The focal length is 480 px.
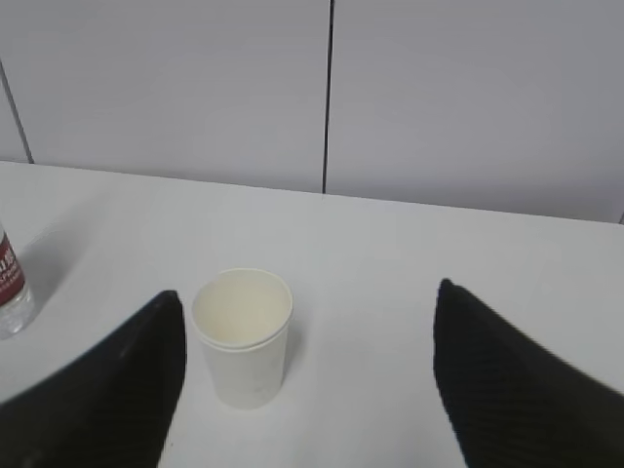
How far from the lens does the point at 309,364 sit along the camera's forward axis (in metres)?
0.400

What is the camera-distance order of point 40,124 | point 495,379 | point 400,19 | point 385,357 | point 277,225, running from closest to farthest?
1. point 495,379
2. point 385,357
3. point 400,19
4. point 277,225
5. point 40,124

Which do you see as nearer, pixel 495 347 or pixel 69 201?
pixel 495 347

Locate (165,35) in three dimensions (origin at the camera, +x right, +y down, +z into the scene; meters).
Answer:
(-0.167, -0.203, 0.540)

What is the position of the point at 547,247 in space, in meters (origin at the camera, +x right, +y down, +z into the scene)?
(0.257, 0.034, 0.530)

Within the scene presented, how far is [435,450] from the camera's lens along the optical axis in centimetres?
34.0

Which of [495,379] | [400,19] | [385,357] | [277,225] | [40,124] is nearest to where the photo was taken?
[495,379]

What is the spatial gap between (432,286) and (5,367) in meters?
0.384

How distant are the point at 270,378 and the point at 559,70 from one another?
0.426 metres

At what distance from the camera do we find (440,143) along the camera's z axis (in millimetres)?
572

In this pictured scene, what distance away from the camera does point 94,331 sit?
0.425 metres

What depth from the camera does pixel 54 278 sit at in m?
0.480

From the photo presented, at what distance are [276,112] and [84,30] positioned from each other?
23.5cm

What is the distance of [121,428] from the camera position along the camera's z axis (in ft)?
0.265

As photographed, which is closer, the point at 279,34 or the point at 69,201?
the point at 279,34

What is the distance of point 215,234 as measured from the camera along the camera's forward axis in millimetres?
541

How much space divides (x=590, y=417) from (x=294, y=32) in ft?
1.664

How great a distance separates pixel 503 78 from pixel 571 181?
165 mm

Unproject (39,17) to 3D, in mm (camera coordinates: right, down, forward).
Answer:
(-312, -226, 547)

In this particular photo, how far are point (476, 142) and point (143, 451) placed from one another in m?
0.543

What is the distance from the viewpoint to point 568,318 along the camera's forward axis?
0.444 metres

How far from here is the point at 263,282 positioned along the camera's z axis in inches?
14.38

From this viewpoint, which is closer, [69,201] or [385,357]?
[385,357]
